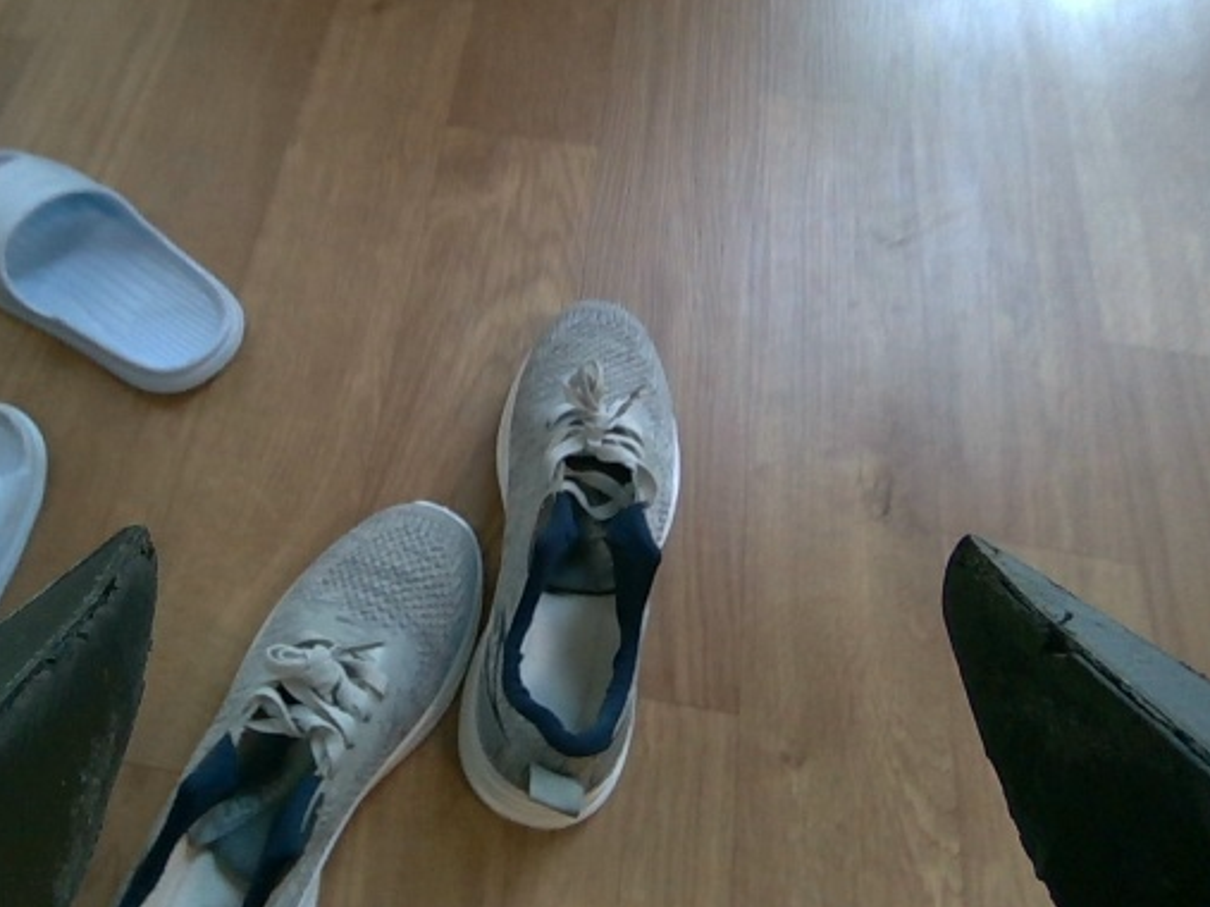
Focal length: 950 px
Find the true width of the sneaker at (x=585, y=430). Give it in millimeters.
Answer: About 72 mm.
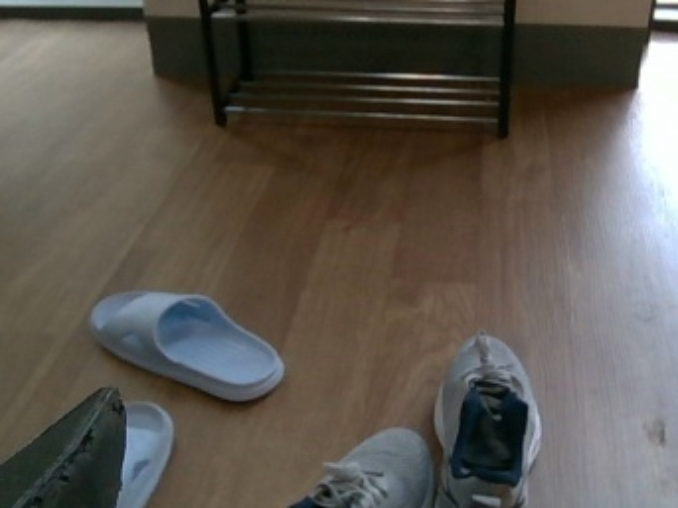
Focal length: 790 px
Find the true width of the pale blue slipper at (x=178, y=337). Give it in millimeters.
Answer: About 92 mm.
